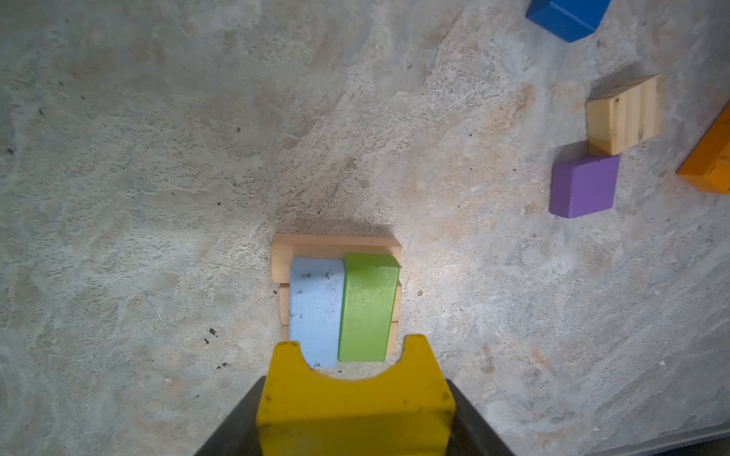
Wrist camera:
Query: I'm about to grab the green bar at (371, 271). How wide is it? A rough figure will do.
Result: Approximately 1 inch.
